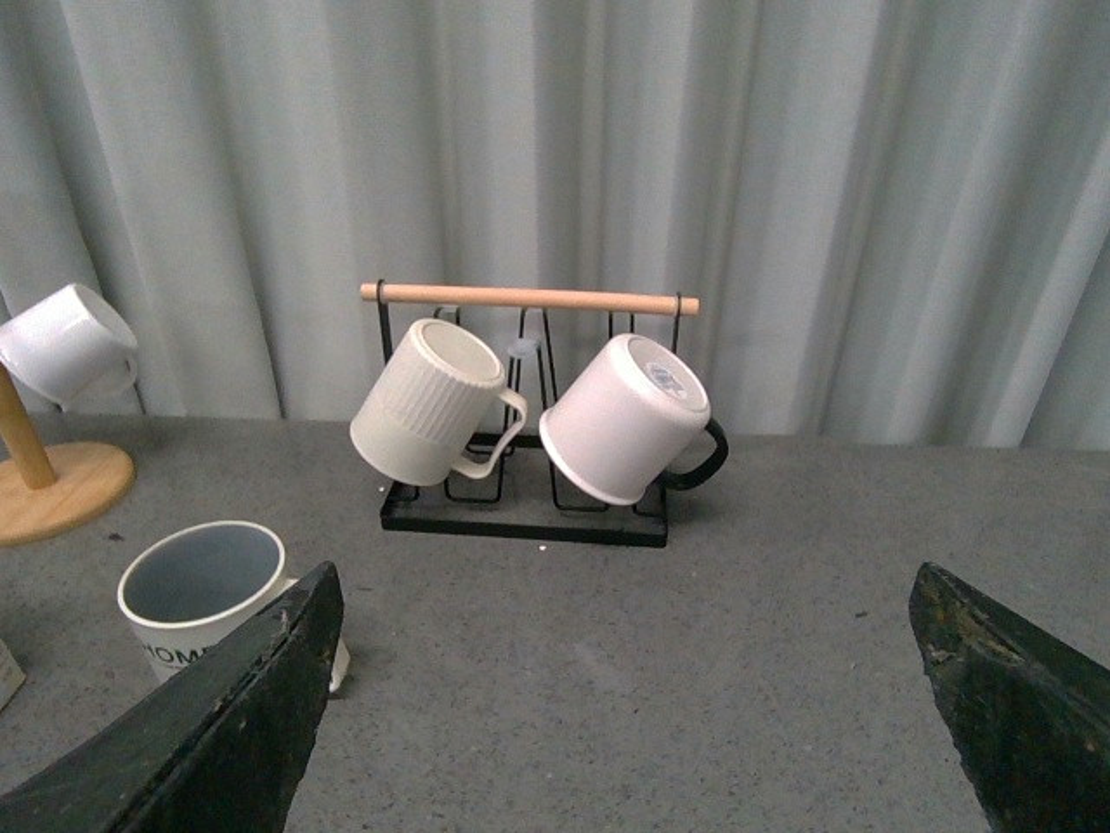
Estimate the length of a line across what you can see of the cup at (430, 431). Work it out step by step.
True span ≈ 11.6 cm
Opposite edges: (399, 481), (486, 345)
Apparent span = √((486 − 399)² + (481 − 345)²) = 161 px
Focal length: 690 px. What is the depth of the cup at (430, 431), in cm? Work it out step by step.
Depth = focal length × true span / apparent span = 690 × 11.6 / 161 = 49.7 cm
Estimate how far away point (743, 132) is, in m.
0.599
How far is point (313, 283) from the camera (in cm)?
64.0
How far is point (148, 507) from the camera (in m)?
0.574
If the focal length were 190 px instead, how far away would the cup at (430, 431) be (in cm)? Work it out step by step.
Depth = focal length × true span / apparent span = 190 × 11.6 / 161 = 13.7 cm
